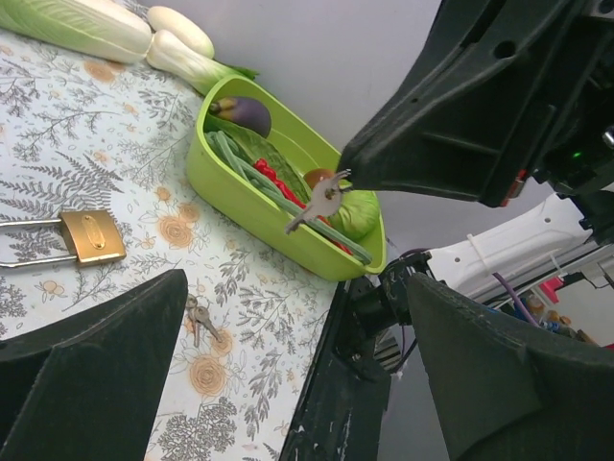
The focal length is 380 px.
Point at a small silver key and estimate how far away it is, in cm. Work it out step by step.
Pixel: (327, 194)
Edge pixels: (312, 198), (333, 213)
Span in pixels = √((333 - 312)² + (213 - 198)²) = 26 px
Real span ≈ 1.1 cm
Distance = focal length · real span / span in pixels = 380 · 1.1 / 26 = 16.1 cm
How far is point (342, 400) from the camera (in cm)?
47.8
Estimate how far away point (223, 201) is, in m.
0.494
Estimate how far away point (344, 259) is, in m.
0.529
